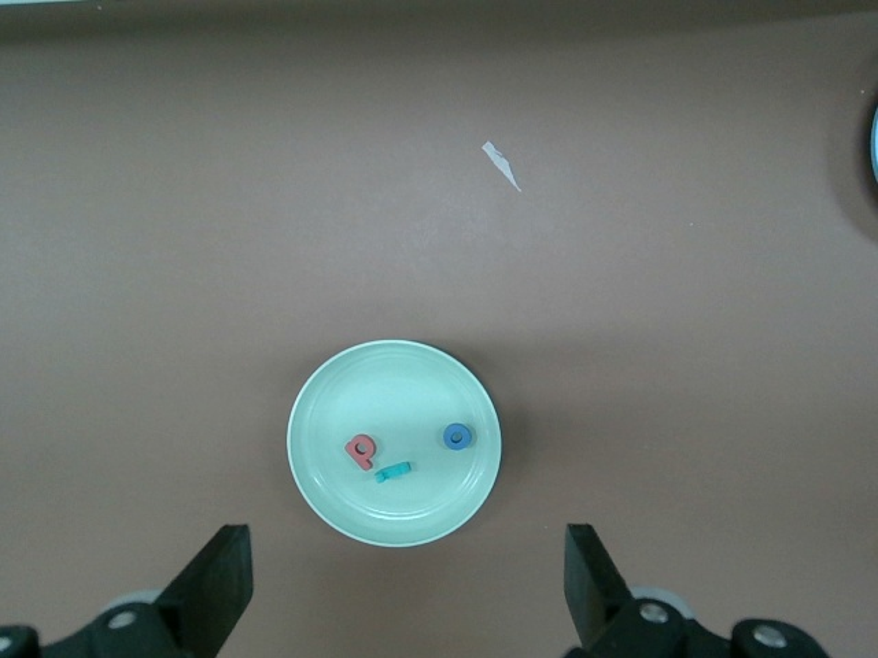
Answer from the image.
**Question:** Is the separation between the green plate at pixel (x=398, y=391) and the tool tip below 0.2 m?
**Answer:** No

